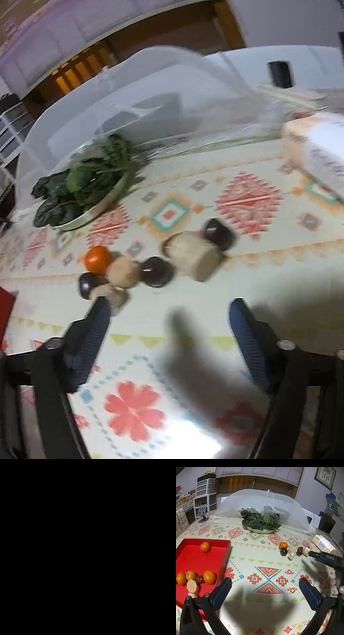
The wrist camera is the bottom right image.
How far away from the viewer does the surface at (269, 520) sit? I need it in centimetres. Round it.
35

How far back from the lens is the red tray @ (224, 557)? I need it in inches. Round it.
8

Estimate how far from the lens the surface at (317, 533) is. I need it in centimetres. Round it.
56

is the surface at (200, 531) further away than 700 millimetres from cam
Nope.

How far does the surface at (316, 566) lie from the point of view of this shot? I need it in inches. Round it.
10

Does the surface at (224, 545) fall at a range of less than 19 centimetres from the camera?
Nope.

